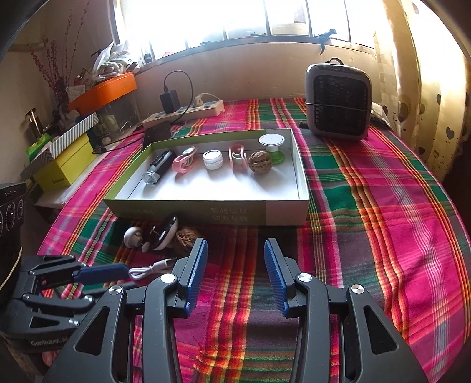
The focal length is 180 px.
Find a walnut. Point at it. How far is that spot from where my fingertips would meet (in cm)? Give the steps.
Where the fingertips would meet: pixel (235, 247), depth ≈ 12.9 cm
Walnut: pixel (260, 164), depth ≈ 21.3 cm
Forward = object depth - fingertip depth = 21.3 - 12.9 = 8.4 cm
Right of the fingertips ≈ 3.1 cm
Down from the fingertips ≈ -7.7 cm
Total distance = sqrt(forward^2 + right^2 + down^2) = sqrt(8.4^2 + 3.1^2 + (-7.7)^2) = 11.8 cm
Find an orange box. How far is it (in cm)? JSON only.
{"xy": [115, 88], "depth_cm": 41.3}
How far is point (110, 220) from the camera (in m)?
0.217
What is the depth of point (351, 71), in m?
0.184
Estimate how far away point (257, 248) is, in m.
0.158
